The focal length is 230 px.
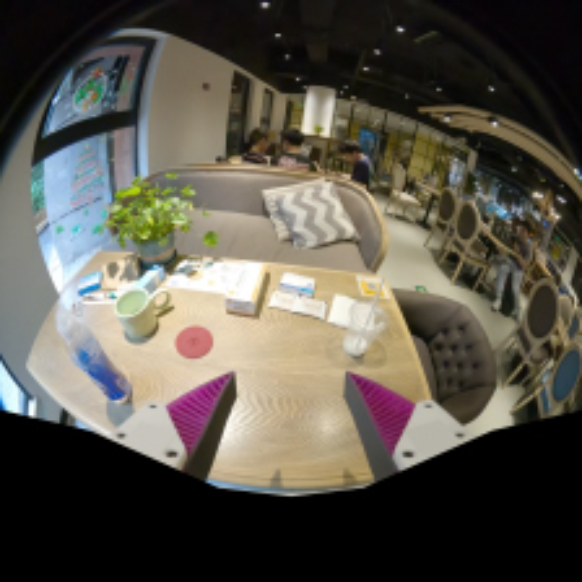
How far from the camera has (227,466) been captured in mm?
281

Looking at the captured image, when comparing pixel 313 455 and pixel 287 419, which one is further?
pixel 287 419

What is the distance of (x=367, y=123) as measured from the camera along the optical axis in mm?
4600

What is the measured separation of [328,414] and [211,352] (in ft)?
0.910

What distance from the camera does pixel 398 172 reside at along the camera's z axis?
3002mm

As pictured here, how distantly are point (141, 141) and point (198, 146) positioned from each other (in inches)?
42.44

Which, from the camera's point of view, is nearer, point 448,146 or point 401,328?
point 401,328

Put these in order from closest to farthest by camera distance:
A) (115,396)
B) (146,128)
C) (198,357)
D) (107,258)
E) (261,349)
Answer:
(115,396), (198,357), (261,349), (107,258), (146,128)

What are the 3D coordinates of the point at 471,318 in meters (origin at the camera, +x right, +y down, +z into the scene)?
(0.755, 0.120, 0.724)

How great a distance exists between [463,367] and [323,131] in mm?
5218

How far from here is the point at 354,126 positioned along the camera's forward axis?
4.726 metres

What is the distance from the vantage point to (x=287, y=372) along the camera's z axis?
0.452 meters

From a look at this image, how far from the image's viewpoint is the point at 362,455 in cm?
31.7

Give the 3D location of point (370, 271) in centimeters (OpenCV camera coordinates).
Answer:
(43.6, -10.2, 122.1)

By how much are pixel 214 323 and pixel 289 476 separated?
384mm

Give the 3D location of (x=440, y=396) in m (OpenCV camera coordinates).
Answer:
(0.601, 0.432, 0.694)

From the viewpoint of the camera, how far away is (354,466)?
0.300 meters

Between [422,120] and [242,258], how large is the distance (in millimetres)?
6253

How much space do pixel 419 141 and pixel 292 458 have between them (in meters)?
7.091

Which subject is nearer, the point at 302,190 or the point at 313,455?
the point at 313,455

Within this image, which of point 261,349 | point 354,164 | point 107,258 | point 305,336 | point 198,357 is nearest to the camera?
point 198,357

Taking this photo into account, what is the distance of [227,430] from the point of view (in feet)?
1.106

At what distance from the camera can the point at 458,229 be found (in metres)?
2.044
